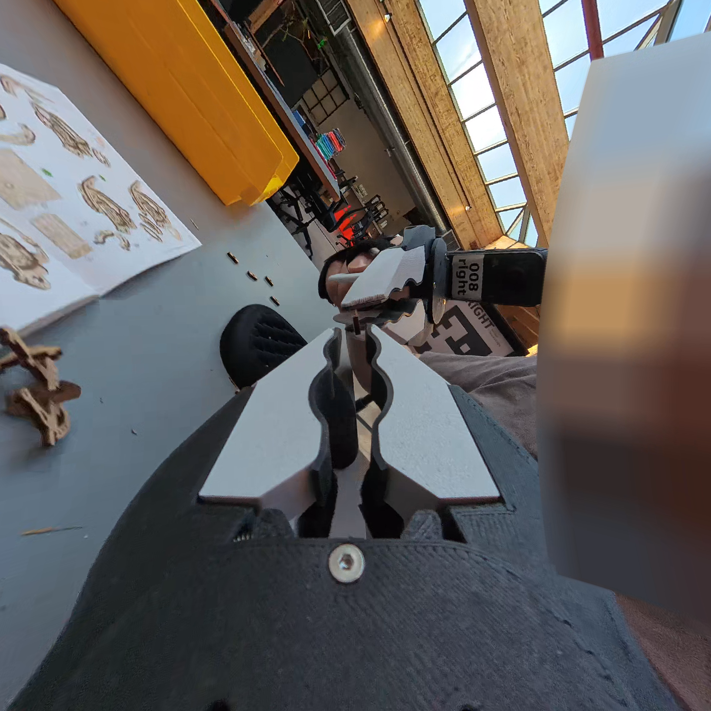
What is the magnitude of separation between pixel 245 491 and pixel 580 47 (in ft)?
20.53

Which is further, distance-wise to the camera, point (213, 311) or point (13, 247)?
point (213, 311)

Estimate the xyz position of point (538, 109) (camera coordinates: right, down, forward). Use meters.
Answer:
(2.177, -2.928, 3.554)

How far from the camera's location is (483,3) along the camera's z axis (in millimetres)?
3052

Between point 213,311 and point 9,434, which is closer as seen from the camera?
point 9,434

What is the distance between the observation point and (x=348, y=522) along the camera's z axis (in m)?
0.27

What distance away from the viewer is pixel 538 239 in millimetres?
4820

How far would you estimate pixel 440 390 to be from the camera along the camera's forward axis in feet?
0.31

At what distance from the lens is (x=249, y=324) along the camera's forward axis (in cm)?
26.4

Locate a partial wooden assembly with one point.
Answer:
(38, 388)

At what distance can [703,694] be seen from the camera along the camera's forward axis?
0.604ft

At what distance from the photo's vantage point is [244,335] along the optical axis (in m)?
0.25

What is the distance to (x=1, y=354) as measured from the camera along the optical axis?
0.12 metres

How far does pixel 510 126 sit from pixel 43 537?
4.99m

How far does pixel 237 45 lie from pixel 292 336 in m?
1.57

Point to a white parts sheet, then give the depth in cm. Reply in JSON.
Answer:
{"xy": [77, 184], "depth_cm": 18.5}

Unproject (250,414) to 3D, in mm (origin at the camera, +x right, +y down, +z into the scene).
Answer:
(-30, 17, 85)

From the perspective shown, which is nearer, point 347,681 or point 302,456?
point 347,681

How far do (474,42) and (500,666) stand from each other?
742.3 centimetres
